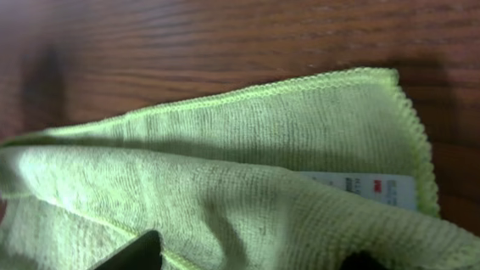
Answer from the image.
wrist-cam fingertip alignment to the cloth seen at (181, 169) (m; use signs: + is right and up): -0.025, +0.018
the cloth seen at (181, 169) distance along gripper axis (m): 0.026
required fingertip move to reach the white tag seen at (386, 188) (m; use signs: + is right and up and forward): +0.045, +0.025, +0.002
